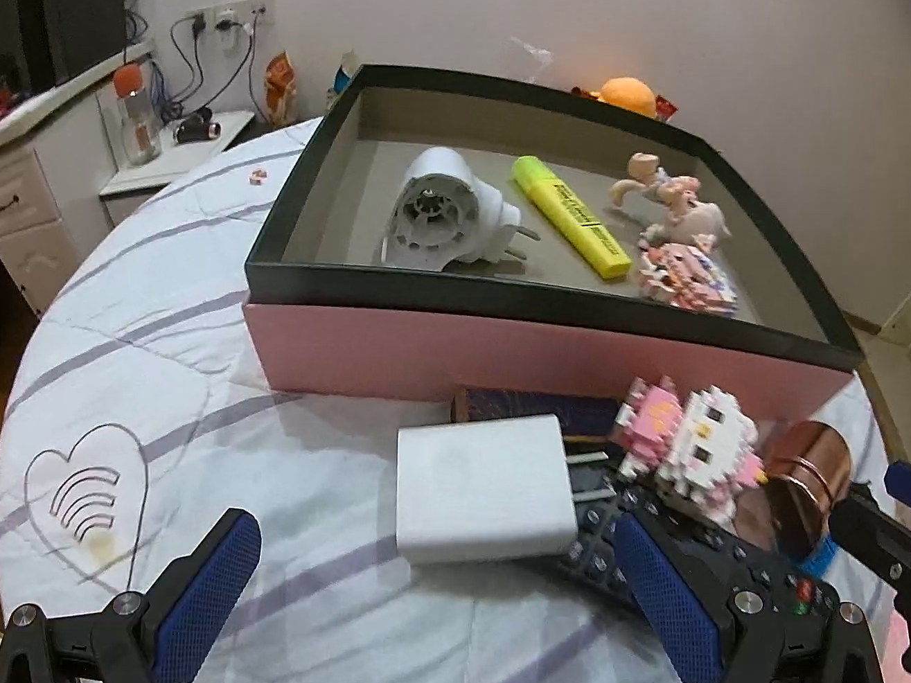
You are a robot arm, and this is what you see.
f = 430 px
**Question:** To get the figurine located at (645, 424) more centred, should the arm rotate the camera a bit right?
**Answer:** yes

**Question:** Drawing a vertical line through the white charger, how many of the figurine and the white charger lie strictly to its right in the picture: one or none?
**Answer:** one

